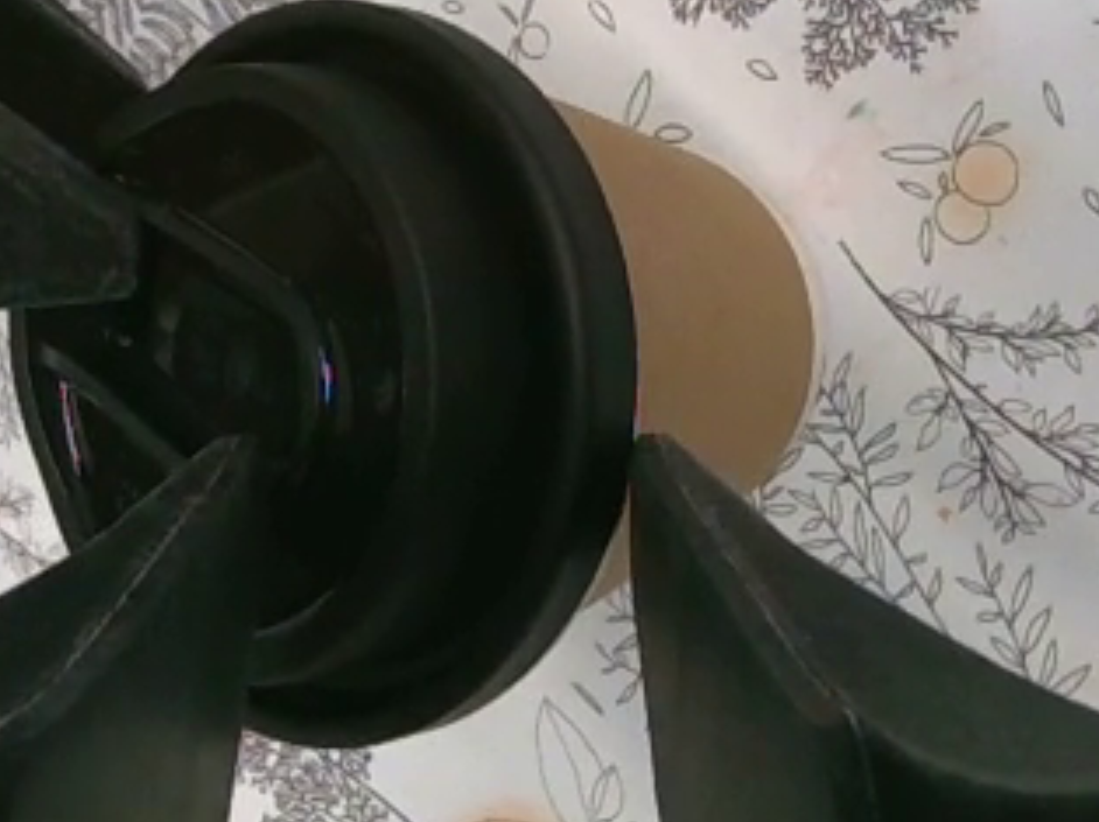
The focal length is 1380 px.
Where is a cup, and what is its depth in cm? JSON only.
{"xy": [719, 285], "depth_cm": 19.1}
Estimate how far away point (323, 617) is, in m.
0.147
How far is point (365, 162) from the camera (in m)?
0.144
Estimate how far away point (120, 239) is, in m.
0.162
